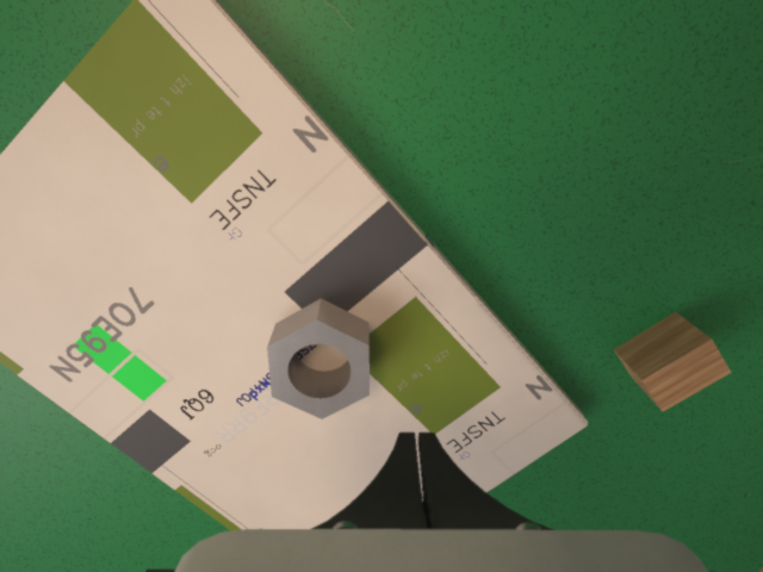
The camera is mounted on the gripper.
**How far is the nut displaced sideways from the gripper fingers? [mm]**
40 mm to the left

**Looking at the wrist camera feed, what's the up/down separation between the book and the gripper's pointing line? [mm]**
43 mm up

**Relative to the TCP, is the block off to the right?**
yes

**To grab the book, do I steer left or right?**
left

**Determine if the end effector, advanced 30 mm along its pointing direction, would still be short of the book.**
yes

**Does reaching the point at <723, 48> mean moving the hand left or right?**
right

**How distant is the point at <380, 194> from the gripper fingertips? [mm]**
90 mm

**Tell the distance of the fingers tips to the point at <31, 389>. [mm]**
187 mm

